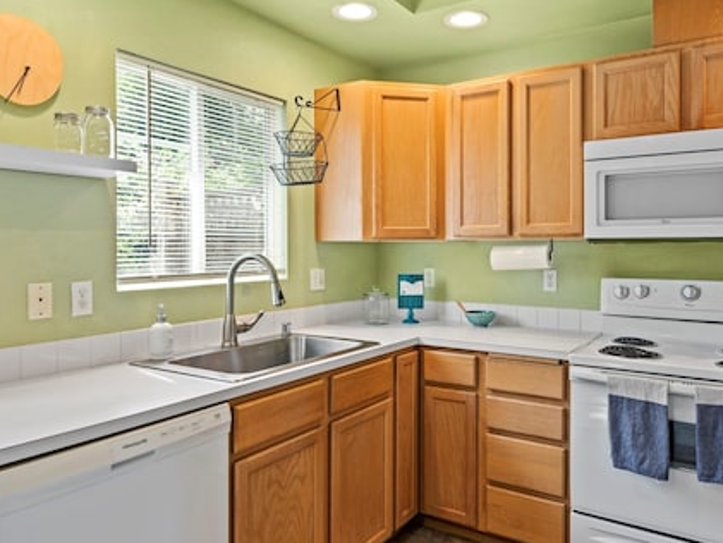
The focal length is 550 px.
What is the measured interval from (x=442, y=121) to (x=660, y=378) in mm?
1638

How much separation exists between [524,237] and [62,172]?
1.92 meters

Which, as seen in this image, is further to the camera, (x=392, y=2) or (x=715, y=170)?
(x=392, y=2)

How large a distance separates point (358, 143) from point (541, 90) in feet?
3.02

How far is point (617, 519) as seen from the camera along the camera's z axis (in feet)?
6.69

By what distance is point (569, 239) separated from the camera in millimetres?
2628

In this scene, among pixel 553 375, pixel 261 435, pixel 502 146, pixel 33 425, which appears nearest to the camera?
pixel 33 425

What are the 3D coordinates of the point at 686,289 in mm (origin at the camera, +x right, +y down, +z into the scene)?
(1442, 79, 2352)

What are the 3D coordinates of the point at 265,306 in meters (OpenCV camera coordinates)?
(-0.45, 0.16, 2.63)

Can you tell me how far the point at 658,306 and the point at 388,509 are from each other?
150cm

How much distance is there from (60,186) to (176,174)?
503 mm

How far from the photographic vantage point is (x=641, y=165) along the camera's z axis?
2159 millimetres

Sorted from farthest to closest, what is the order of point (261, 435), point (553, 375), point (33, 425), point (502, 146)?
point (502, 146), point (553, 375), point (261, 435), point (33, 425)

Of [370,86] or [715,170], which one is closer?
[715,170]

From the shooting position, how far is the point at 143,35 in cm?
211

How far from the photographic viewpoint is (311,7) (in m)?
2.46

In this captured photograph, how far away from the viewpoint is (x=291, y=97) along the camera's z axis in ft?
9.11

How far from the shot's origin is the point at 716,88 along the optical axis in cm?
207

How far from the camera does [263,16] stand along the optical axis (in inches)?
102

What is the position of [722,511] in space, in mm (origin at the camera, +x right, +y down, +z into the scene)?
(1233, 817, 1830)

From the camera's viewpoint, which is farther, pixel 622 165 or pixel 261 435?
pixel 622 165

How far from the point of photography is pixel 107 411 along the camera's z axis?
56.6 inches

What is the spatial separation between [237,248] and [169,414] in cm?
120
